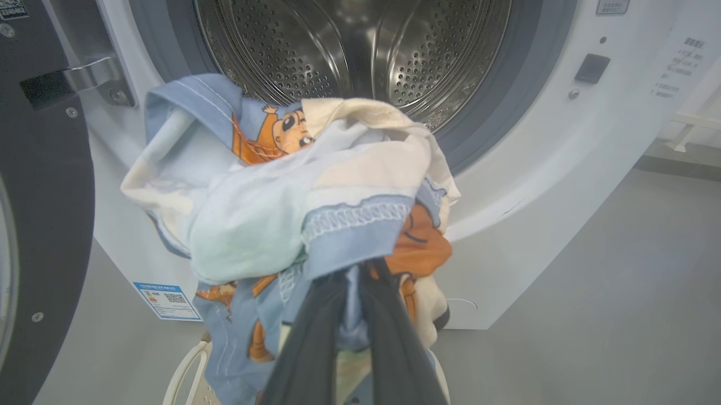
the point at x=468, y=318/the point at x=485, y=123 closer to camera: the point at x=485, y=123
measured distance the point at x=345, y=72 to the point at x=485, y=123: 36.4 centimeters
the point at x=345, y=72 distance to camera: 54.4 centimeters
